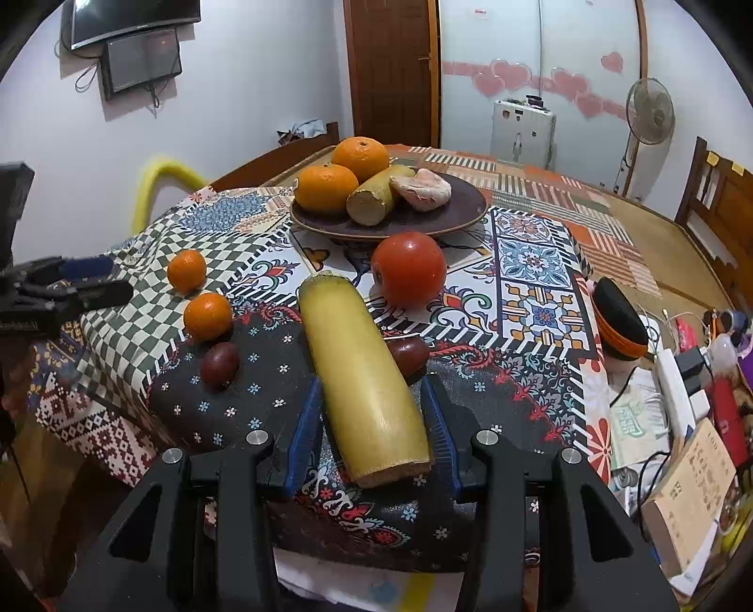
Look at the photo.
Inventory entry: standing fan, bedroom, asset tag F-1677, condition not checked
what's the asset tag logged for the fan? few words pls Asset tag F-1677
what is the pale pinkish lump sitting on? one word Plate
If you stretched a string from the brown plate located at column 447, row 214 straight to the red tomato located at column 408, row 269, how long would it be? Approx. 12.8 centimetres
Before I do anything, I need to know how wide the red tomato located at column 408, row 269 is. Approx. 4.5 centimetres
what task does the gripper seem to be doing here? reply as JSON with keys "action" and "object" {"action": "grasp", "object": "long yellow-green item with a cut end"}
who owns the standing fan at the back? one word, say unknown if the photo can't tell Unknown
